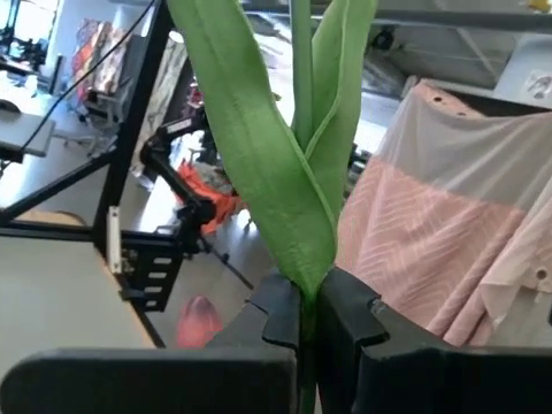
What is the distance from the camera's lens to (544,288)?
61.93 inches

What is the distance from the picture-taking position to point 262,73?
3.58 inches

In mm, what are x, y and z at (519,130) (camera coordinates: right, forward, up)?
(1061, 1655, 334)

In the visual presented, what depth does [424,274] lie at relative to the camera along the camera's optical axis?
185.6 cm

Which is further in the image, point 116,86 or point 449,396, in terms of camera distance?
point 116,86

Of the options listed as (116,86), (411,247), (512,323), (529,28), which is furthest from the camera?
(116,86)

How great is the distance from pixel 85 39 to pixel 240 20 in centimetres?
624.9

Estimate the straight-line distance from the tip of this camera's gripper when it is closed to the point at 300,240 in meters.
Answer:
0.023

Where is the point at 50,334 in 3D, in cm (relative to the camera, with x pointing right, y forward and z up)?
(-33.3, 53.1, -18.7)

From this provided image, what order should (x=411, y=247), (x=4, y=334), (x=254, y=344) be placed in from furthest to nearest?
(x=411, y=247)
(x=4, y=334)
(x=254, y=344)

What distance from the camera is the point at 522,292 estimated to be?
158.7 cm

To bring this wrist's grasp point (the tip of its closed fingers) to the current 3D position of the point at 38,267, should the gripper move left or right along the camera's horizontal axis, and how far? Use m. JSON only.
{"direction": "left", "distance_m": 0.443}

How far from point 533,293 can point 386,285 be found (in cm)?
63.6

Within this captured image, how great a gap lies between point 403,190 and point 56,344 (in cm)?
183.3

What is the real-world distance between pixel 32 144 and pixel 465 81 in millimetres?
5807

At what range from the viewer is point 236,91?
0.090 m

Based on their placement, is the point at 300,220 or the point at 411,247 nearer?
the point at 300,220

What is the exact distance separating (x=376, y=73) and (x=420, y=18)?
306.0cm

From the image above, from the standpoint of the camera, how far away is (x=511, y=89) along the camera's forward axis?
261.4 cm

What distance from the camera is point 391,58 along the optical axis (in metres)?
5.804

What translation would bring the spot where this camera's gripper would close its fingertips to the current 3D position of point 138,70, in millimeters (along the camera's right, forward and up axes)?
(-287, 640, 298)

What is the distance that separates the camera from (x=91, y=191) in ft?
2.841

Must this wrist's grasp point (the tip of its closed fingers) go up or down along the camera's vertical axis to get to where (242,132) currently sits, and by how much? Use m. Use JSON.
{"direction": "up", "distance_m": 0.038}

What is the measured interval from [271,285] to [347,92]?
54mm

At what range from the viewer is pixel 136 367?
3.3cm

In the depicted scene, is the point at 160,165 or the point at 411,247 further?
the point at 411,247

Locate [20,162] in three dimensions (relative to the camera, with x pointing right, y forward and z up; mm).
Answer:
(-772, 1089, 134)
